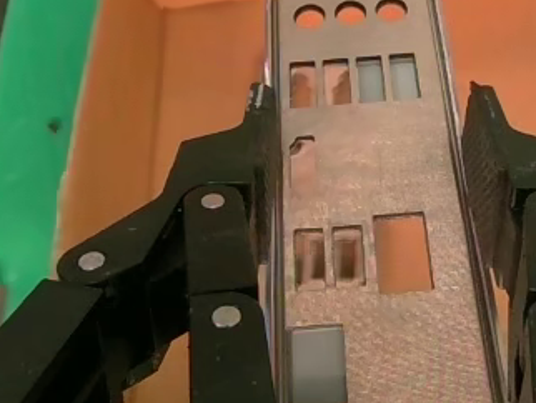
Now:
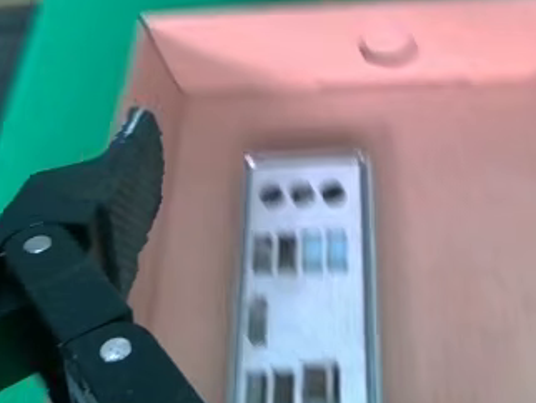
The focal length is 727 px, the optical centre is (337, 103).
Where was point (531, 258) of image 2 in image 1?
hidden
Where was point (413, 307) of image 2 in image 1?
hidden
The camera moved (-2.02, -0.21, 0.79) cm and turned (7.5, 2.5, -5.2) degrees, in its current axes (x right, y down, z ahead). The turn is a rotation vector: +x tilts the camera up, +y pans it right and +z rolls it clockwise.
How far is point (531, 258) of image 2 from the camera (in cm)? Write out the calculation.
Same point in image 1: hidden, so can't triangulate
Depth by eye ≈ 25.8 cm
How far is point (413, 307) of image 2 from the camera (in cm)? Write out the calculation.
Same point in image 1: hidden, so can't triangulate
Depth by eye ≈ 25.4 cm
